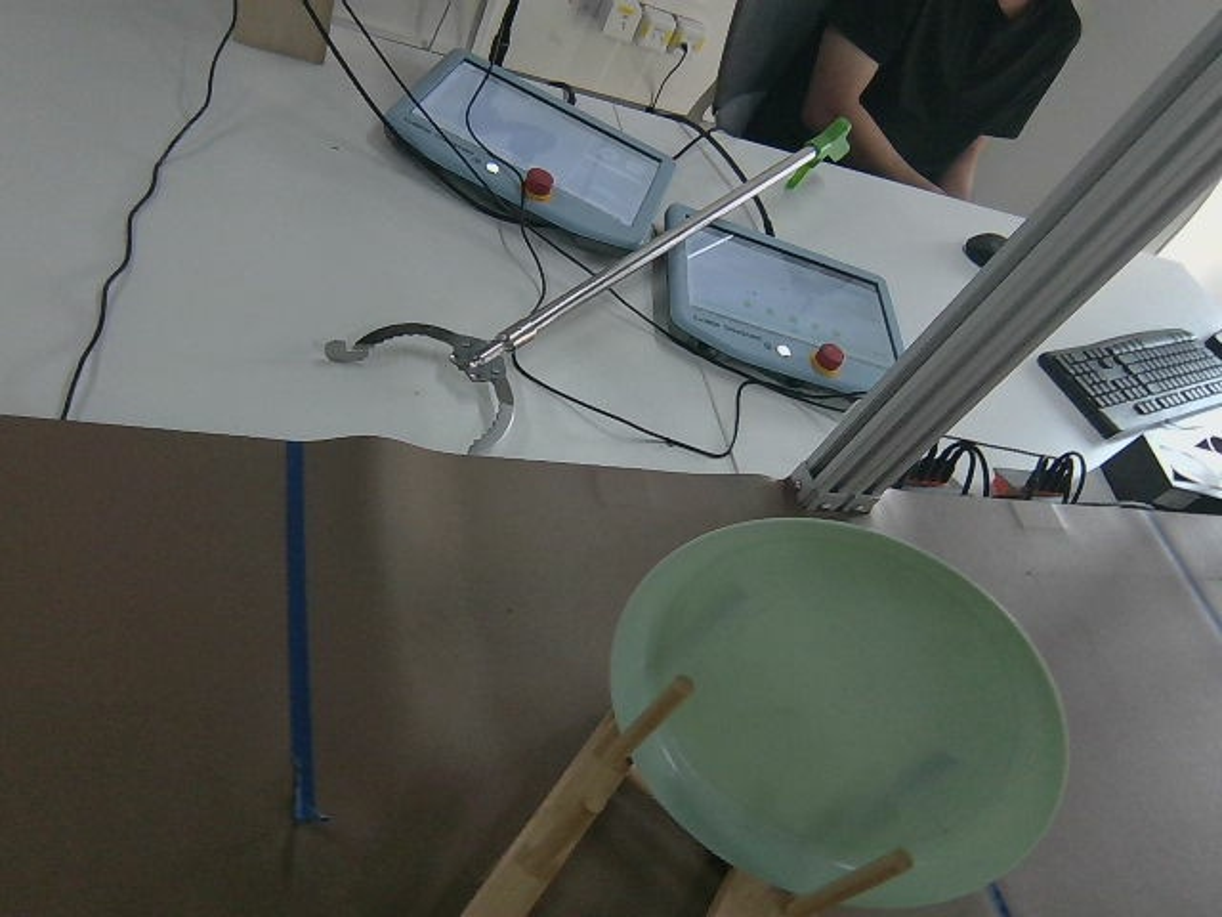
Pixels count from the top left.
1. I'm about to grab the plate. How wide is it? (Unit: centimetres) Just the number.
18.8
